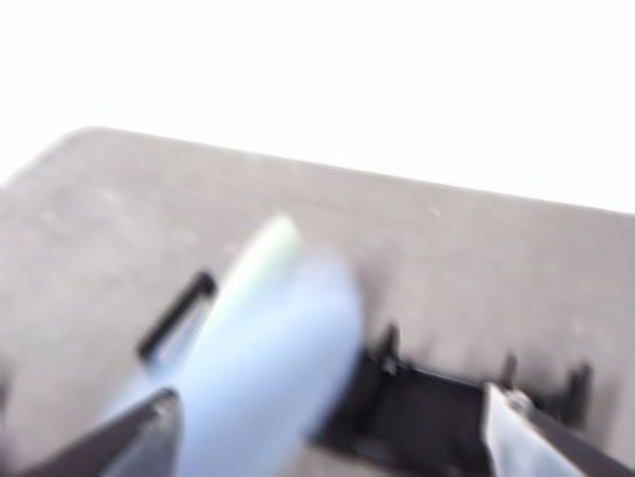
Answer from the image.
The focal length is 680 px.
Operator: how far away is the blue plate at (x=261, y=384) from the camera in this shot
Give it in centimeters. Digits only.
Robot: 44.6
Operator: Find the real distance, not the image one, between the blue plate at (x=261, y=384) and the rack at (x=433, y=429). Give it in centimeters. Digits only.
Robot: 22.2
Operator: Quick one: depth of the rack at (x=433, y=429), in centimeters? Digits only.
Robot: 60.0
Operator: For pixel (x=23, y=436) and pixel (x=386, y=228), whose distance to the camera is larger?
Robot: pixel (x=386, y=228)
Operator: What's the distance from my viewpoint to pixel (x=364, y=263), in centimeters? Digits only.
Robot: 78.3
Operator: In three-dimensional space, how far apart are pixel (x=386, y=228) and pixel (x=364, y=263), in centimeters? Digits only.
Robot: 6.4
